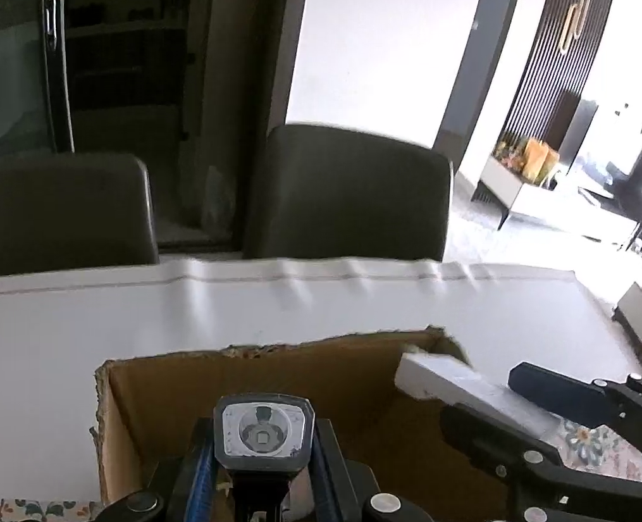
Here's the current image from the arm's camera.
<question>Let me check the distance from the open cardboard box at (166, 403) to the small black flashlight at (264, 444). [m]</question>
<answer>0.158</answer>
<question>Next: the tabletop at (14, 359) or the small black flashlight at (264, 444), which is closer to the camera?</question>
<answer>small black flashlight</answer>
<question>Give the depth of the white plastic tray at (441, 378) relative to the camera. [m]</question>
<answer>0.147</answer>
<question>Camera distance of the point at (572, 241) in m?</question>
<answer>2.758</answer>
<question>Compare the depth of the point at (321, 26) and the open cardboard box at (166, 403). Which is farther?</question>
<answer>point at (321, 26)</answer>
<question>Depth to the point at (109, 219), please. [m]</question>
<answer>0.463</answer>
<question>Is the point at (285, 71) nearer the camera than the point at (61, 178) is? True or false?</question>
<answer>false</answer>
